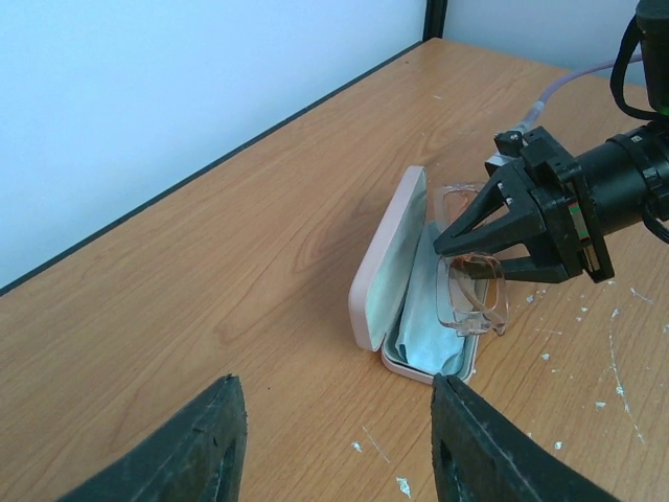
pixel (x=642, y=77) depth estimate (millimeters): 625
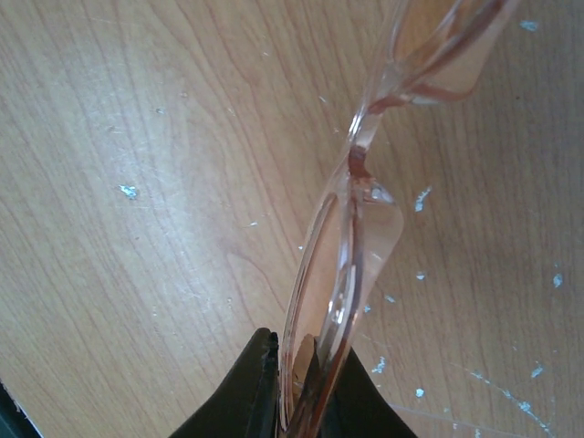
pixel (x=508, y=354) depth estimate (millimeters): 164
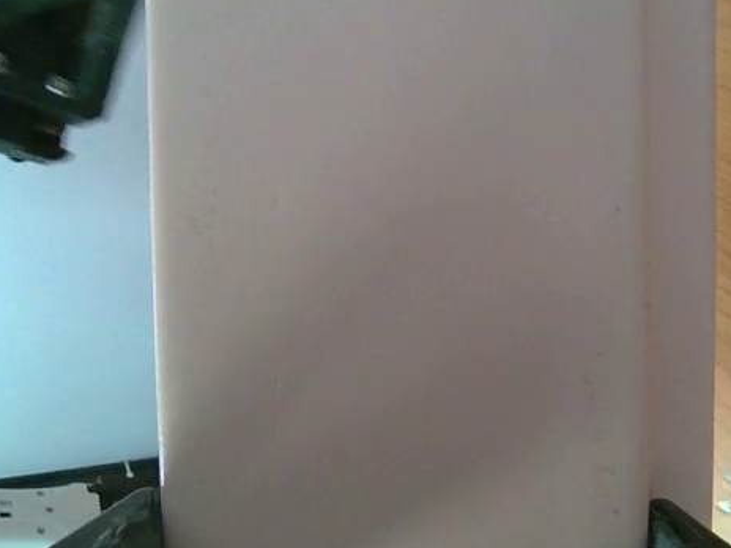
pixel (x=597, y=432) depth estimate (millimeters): 80
